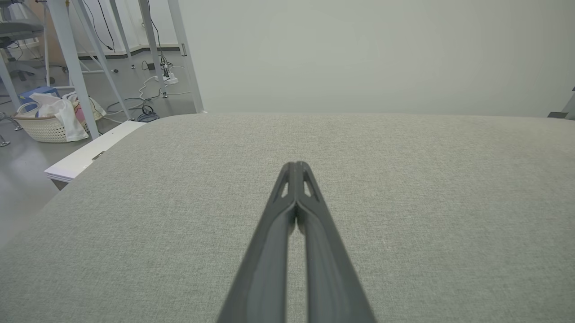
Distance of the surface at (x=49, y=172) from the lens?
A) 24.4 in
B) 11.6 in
A
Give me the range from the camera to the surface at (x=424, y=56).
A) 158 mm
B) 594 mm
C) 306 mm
B
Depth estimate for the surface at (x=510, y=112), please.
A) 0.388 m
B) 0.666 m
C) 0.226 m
B
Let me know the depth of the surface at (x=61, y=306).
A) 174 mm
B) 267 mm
A
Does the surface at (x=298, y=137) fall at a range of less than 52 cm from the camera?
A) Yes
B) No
A
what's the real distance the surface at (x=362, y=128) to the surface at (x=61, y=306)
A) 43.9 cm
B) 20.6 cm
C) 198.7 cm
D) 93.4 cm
A
